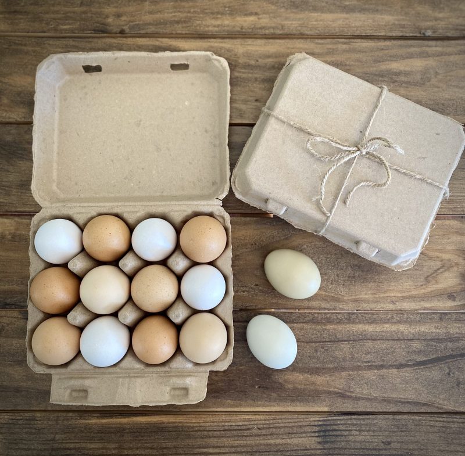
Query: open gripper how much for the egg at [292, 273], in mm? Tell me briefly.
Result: For the egg at [292, 273], the width is 42 mm.
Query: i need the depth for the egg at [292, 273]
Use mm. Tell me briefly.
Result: The egg at [292, 273] has a depth from the camera of 440 mm.
